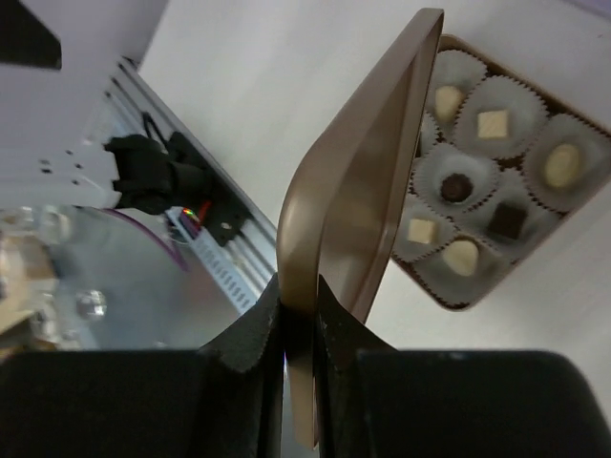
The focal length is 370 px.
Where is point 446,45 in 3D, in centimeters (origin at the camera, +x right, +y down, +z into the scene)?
(13.4, -17.4, 34.7)

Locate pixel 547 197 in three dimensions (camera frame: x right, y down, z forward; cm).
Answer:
(20.3, -2.8, 30.8)

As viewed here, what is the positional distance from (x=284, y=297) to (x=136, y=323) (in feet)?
2.131

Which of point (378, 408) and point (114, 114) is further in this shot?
point (114, 114)

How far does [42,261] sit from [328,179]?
3.007 ft

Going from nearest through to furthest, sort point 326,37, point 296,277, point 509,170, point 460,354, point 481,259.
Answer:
1. point 460,354
2. point 296,277
3. point 509,170
4. point 481,259
5. point 326,37

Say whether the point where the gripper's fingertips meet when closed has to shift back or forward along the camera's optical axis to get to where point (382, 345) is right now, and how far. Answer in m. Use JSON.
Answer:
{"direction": "back", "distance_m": 0.067}

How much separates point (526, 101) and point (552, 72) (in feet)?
0.142

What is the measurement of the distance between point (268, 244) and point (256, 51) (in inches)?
10.30

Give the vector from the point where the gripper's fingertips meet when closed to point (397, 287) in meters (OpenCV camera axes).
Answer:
(0.104, 0.042, 0.256)

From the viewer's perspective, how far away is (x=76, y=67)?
0.624 meters

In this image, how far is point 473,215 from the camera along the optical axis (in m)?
0.341

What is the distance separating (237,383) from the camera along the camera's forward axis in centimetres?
4.6

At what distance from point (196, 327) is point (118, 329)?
21.7 centimetres

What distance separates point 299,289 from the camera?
0.321 feet

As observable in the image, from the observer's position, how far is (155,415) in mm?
31

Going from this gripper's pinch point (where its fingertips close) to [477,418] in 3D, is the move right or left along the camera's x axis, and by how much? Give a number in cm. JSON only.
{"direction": "right", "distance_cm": 1.6}

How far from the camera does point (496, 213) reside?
336 millimetres

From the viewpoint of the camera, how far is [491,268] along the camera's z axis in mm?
336

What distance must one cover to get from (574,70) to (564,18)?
4.6cm

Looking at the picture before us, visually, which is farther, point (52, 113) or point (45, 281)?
point (45, 281)

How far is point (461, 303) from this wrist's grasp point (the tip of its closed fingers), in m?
0.238

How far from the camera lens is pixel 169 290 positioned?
1.995 feet

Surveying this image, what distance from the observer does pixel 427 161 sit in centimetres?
35.9

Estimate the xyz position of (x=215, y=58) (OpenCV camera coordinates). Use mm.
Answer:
(-130, -251, 541)

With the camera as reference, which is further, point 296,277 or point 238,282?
point 238,282

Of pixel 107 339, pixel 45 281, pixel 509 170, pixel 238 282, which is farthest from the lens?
pixel 45 281
